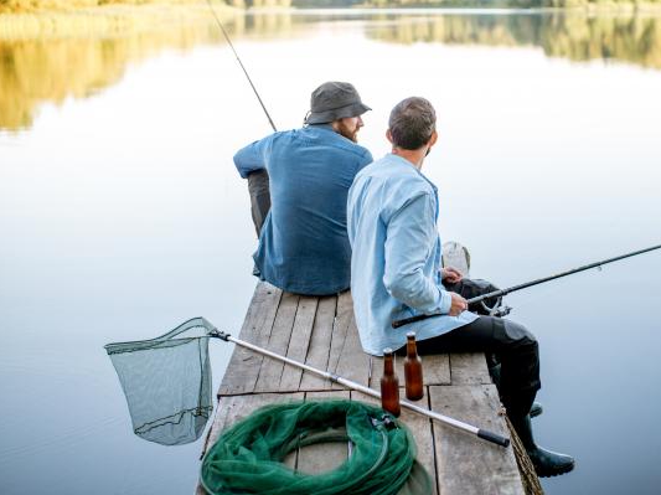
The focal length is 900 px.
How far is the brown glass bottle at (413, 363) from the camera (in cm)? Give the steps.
Opposite edges: (410, 332), (415, 401)
Real size: about 24.8 cm
Size in the image = sqrt((415 - 410)^2 + (401 - 332)^2) = 69 px
Depth = focal length * real size / size in the image = 900 * 24.8 / 69 = 323.5 cm
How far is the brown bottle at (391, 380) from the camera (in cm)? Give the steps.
Opposite edges: (388, 351), (392, 415)
Real size: about 22.4 cm
Size in the image = sqrt((392 - 388)^2 + (415 - 351)^2) = 64 px
Depth = focal length * real size / size in the image = 900 * 22.4 / 64 = 315.0 cm
